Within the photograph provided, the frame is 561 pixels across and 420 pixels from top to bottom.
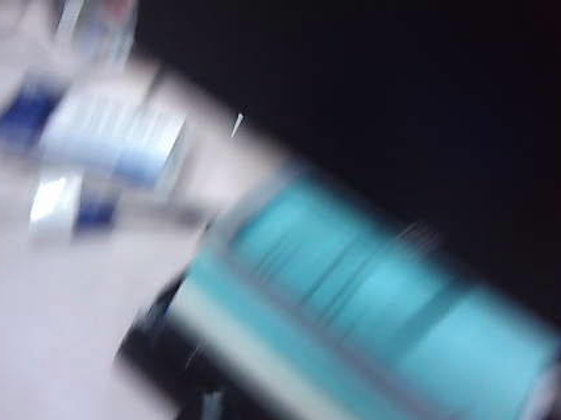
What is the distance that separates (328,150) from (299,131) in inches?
0.95

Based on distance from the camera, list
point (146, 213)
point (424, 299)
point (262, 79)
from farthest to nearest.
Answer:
point (146, 213) > point (424, 299) > point (262, 79)

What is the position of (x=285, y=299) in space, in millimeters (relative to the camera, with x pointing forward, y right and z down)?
(449, 3, 66)

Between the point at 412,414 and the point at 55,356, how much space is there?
282mm

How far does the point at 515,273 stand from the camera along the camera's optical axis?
1.169 feet

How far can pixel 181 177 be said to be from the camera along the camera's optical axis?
2.151ft

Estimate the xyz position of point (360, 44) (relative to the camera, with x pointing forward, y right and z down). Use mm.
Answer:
(338, 46, -95)

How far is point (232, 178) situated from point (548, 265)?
399 mm

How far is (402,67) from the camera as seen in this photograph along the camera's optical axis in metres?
0.331

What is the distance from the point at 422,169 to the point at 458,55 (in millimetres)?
74

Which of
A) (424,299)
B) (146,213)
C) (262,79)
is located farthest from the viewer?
(146,213)

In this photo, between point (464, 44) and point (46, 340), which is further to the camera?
point (46, 340)

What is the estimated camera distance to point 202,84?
0.431 metres

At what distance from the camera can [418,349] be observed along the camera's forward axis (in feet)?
1.464

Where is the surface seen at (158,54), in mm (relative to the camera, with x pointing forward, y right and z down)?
(443, -92, -117)

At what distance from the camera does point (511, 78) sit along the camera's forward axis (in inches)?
11.79

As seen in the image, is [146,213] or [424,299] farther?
[146,213]

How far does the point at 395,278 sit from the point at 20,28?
610 mm

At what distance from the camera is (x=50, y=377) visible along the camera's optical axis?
480 millimetres

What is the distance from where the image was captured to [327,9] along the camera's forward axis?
1.115ft

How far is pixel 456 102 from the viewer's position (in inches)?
12.71

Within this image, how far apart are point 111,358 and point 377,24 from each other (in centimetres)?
34.4

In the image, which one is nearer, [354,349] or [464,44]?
[464,44]
